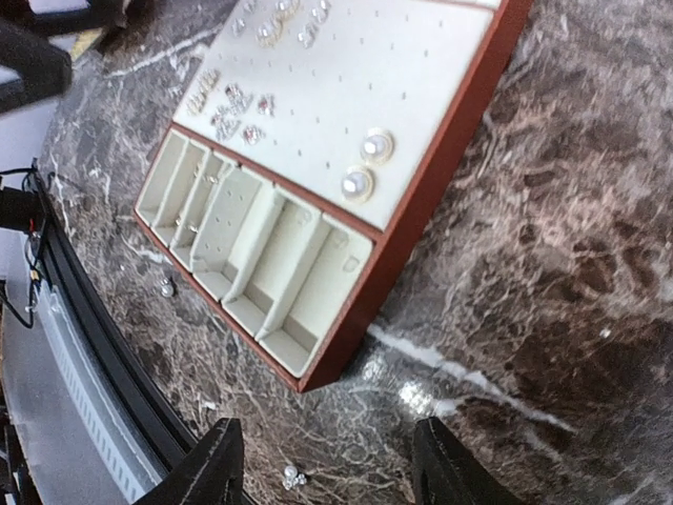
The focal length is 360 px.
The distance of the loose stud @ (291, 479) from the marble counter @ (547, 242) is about 143 mm.
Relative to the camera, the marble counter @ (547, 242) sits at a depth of 103 mm.
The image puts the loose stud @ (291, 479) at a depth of 141 mm.
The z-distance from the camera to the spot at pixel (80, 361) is 269 mm.
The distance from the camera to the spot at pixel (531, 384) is 99 mm.
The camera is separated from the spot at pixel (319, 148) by 126 mm.
